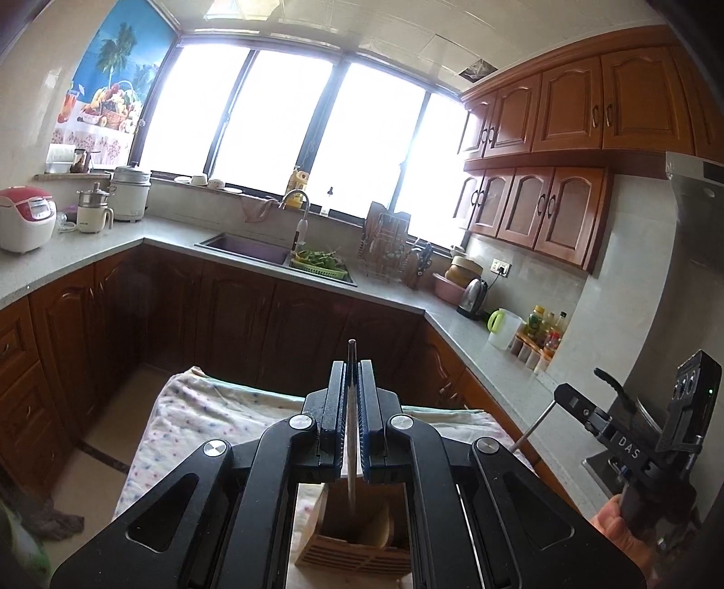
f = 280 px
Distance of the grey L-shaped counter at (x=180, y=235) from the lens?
roughly 1234 mm

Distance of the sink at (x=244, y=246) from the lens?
roughly 1512 mm

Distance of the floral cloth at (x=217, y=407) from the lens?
roughly 438 mm

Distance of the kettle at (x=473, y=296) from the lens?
roughly 1430 mm

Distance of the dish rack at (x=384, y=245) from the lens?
roughly 1583 mm

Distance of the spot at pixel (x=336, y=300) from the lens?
roughly 1262 mm

